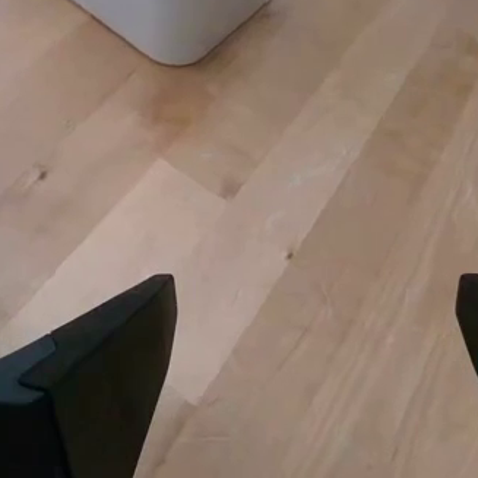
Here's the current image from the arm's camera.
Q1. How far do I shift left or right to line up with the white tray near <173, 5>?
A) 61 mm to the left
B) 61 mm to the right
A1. A)

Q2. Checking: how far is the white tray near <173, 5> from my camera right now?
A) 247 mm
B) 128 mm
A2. A)

